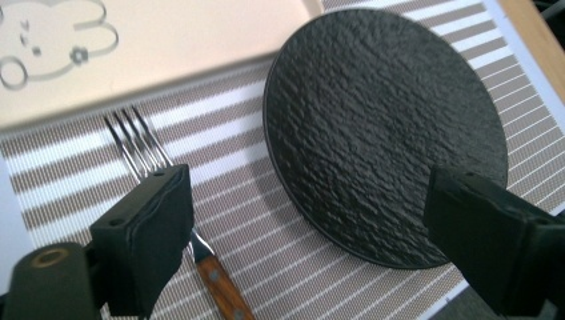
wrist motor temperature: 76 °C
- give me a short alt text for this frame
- Gripper above a striped table setting
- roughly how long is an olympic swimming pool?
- 50 metres
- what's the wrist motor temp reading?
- 76 °C
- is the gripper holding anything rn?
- No, nothing between the jaws
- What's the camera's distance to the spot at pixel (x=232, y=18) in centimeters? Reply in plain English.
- Relative to the camera, the spot at pixel (x=232, y=18) sits at a depth of 23.2cm.
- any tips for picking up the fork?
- Grip it across the wooden handle and keep the tines pointed away from people.
